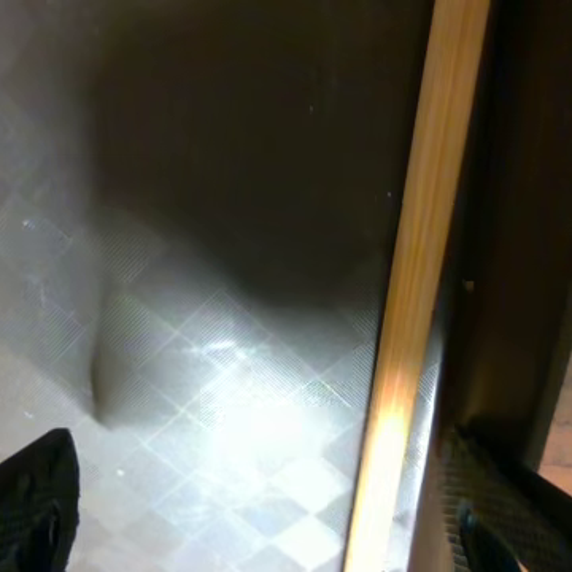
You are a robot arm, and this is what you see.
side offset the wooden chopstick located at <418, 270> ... 3.0 centimetres to the right
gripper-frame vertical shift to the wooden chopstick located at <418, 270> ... 3.6 centimetres up
